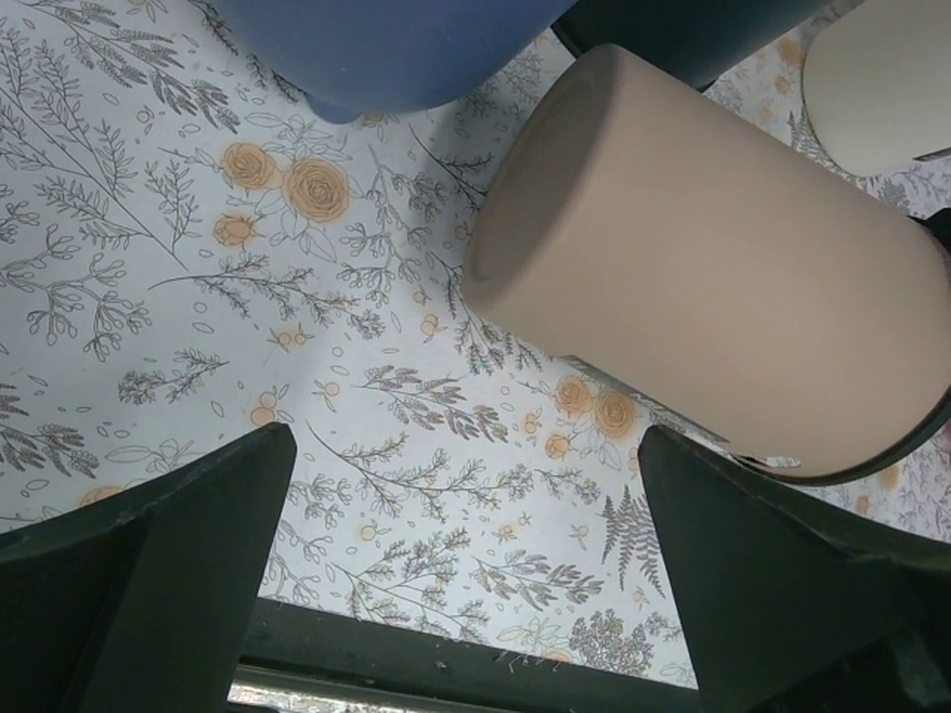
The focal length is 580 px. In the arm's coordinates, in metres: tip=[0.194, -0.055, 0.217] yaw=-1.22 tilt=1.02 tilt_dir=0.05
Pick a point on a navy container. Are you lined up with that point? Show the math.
Navy container: at (361, 55)
Spot straight below the gripper: (314, 421)
Error right in the picture ≈ 0.001 m
Error up in the picture ≈ 0.173 m
Picture right, in the arm's axes = (cos(yaw), sin(yaw)) = (cos(-1.22), sin(-1.22)) = (0.344, -0.939)
Picture up, in the arm's axes = (-sin(yaw), cos(yaw)) = (0.939, 0.344)
Move = error right × picture right + error up × picture up = 0.001 × (0.344, -0.939) + 0.173 × (0.939, 0.344) = (0.163, 0.059) m
Target = tip + move = (0.194, -0.055) + (0.163, 0.059) = (0.357, 0.004) m
Distance to move = √(0.163² + 0.059²) = 0.173 m
Lined up (within 0.02 m)? 0.173 ≥ 0.02, so no
